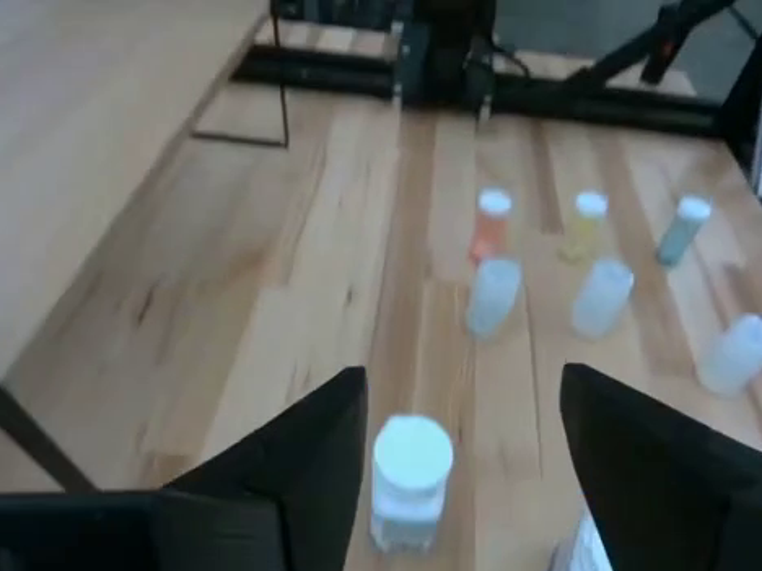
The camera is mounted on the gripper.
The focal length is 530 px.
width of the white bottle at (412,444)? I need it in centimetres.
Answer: 3.5
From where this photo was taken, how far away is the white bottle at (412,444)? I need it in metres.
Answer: 0.260
